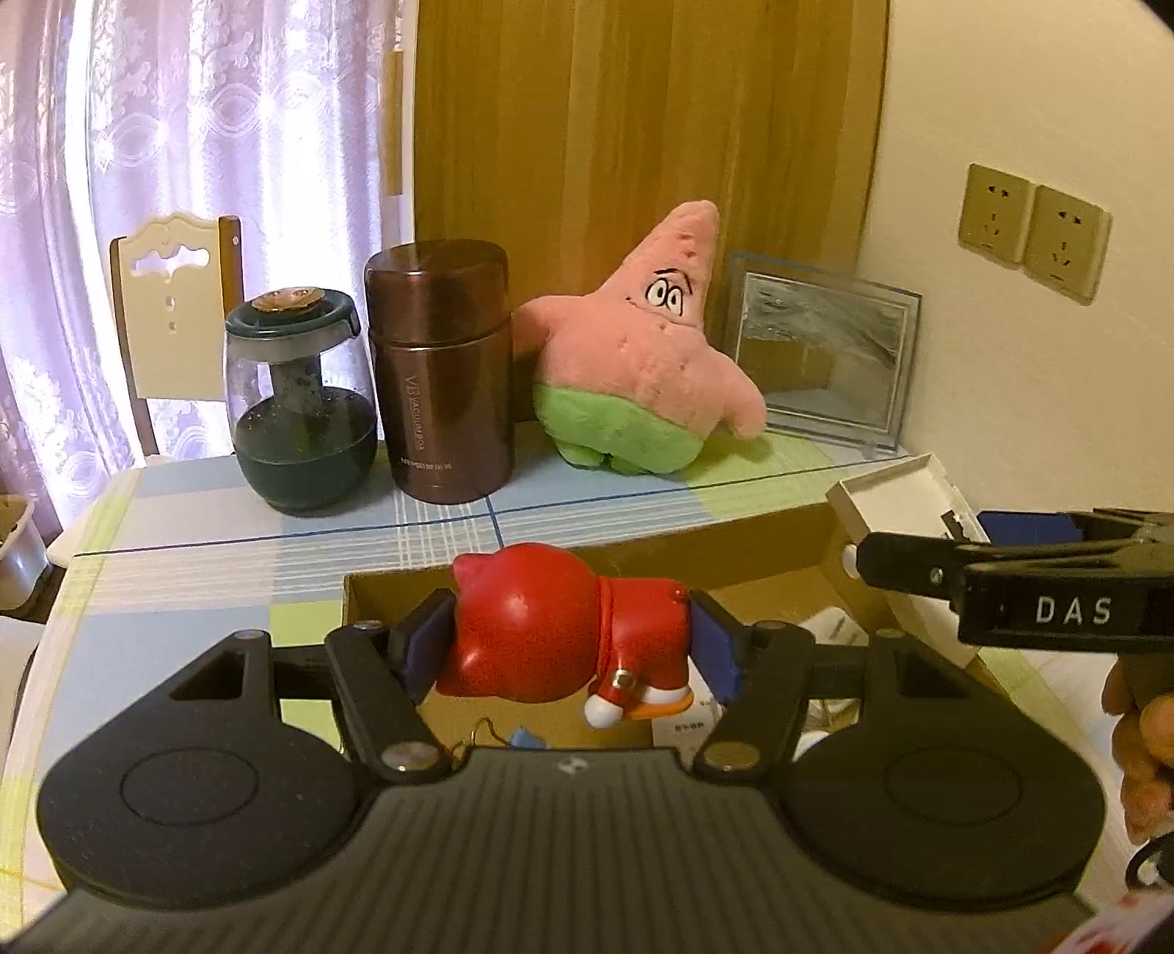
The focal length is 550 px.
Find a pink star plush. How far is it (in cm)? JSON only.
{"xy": [646, 360], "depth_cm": 40.8}
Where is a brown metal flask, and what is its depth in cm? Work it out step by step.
Location: (443, 382)
Edges: (374, 376), (512, 368)
Span in pixels = √((512 - 374)² + (376 - 368)²) = 138 px
Physical span ≈ 10.6 cm
Distance = focal length × physical span / span in pixels = 550 × 10.6 / 138 = 42.2 cm
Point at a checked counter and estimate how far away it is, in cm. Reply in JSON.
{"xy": [183, 558], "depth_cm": 34.5}
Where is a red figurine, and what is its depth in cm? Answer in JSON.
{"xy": [542, 632], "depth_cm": 12.7}
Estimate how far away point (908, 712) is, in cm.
6.1
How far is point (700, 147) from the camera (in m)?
0.442
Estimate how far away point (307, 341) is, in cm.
34.9
